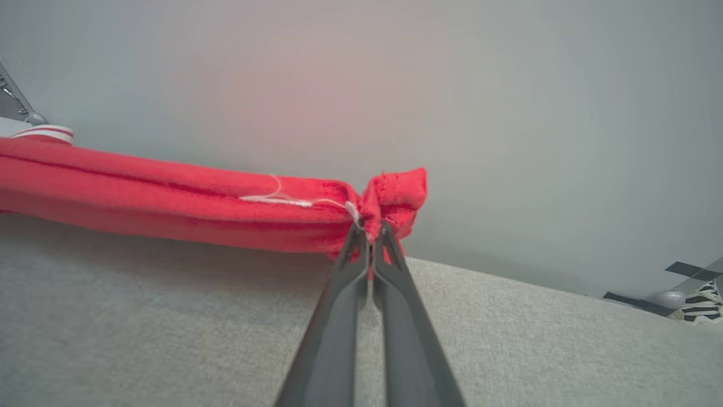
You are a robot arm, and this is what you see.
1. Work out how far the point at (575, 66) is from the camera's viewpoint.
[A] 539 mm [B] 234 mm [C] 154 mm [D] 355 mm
B
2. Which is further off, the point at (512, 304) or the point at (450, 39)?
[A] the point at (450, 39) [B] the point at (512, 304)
A
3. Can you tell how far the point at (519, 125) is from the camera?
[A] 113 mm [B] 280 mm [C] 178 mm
B
